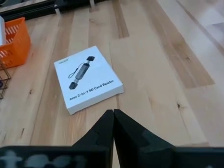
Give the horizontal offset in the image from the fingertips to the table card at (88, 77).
left 2.9 cm
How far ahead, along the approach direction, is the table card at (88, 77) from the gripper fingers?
about 13.9 cm
